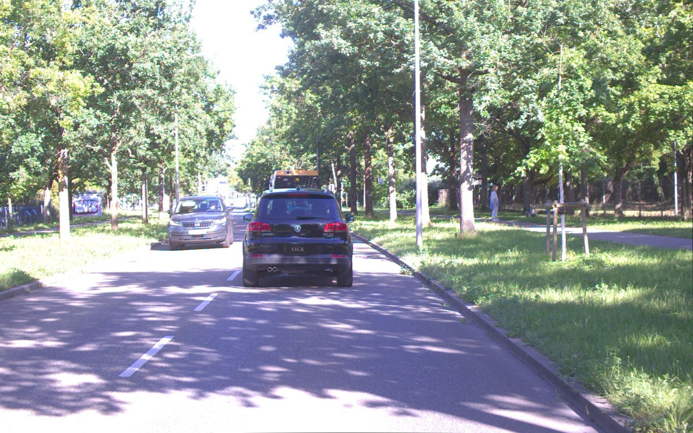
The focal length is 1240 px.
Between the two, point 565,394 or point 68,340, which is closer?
point 565,394

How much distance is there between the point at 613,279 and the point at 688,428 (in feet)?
38.6

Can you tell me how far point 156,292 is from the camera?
20.0 meters

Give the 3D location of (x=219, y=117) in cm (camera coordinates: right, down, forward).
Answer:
(-649, -490, 6435)

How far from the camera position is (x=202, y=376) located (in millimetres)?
10421

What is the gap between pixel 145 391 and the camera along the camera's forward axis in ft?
31.9

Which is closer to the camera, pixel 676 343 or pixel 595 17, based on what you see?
pixel 676 343

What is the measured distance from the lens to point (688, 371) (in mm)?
9156

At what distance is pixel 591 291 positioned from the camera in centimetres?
1703

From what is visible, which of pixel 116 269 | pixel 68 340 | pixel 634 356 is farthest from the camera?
pixel 116 269

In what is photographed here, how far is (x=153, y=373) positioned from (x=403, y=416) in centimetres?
287

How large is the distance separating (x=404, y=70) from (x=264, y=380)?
31.9m

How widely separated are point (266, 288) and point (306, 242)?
1.25 m

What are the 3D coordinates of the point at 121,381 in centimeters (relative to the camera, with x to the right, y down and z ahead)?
(-183, 139, 1020)

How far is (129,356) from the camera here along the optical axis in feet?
38.6

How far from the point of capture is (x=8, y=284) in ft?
69.2

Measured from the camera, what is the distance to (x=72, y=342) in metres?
13.3

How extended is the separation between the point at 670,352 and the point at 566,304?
16.3 ft

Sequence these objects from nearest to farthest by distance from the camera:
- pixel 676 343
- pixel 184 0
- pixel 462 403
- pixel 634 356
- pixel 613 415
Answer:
pixel 613 415 < pixel 462 403 < pixel 634 356 < pixel 676 343 < pixel 184 0

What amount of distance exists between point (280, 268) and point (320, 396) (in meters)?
9.96

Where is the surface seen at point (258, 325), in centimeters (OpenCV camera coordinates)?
(-102, 134, 1475)

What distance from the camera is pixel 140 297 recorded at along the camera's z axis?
19313 millimetres
